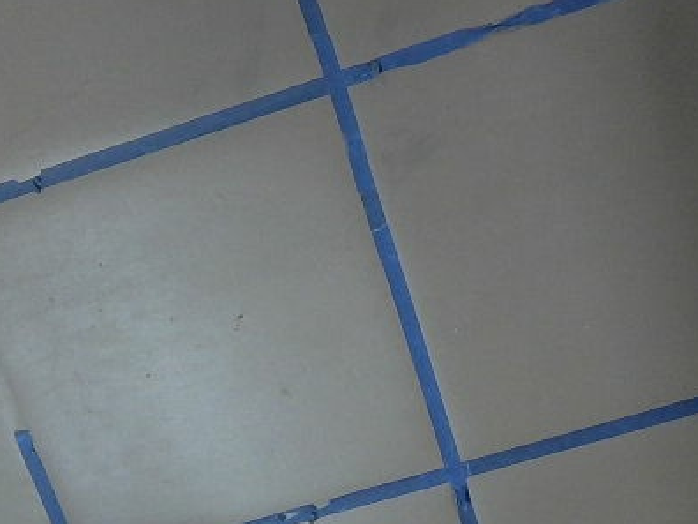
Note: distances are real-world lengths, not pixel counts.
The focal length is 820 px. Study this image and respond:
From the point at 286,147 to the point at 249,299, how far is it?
9.1cm

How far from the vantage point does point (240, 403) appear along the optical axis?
495 mm

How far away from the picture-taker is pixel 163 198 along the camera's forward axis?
18.72 inches

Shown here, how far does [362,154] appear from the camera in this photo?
1.528 feet

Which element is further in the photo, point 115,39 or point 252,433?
point 252,433

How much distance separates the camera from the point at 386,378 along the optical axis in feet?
1.602

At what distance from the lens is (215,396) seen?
1.623 feet

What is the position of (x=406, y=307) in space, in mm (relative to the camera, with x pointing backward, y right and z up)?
(-480, 34, -27)

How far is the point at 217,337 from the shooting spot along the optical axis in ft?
1.603

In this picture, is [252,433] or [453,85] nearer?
[453,85]

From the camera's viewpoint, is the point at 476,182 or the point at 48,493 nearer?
the point at 476,182

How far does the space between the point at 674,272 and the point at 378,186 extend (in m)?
0.178

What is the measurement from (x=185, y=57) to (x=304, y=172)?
0.295 feet

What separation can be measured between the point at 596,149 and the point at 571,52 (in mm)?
55

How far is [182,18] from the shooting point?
17.98 inches

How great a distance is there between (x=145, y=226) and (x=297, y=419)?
146 millimetres

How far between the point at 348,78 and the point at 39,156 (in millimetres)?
182

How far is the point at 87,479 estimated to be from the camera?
50.8 centimetres

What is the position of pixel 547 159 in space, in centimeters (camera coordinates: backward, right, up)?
(-46.1, 11.1, 5.7)

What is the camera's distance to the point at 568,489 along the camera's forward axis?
495 mm

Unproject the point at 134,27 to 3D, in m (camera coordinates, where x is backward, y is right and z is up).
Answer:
(-0.459, -0.118, 0.129)
